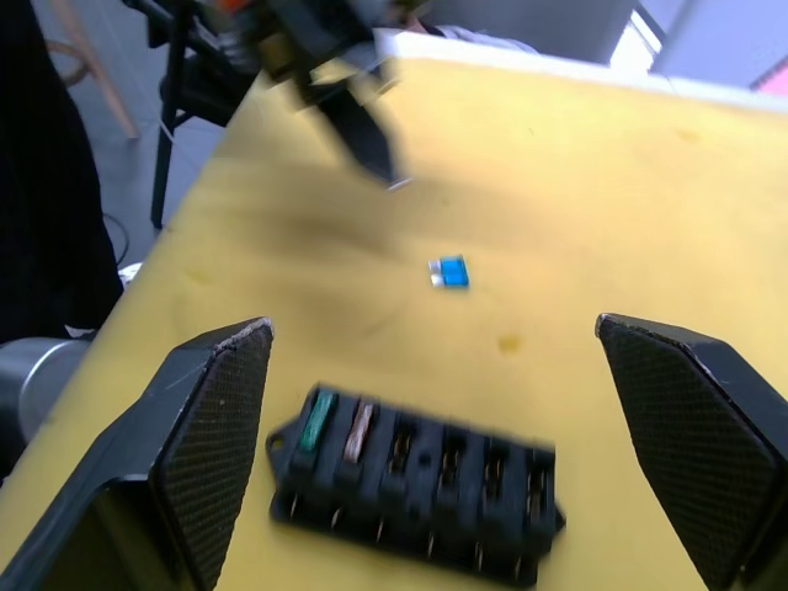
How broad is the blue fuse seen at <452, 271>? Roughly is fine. About 0.02 m
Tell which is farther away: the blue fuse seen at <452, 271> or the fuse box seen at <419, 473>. The blue fuse
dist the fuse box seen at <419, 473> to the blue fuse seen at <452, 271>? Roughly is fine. About 0.12 m
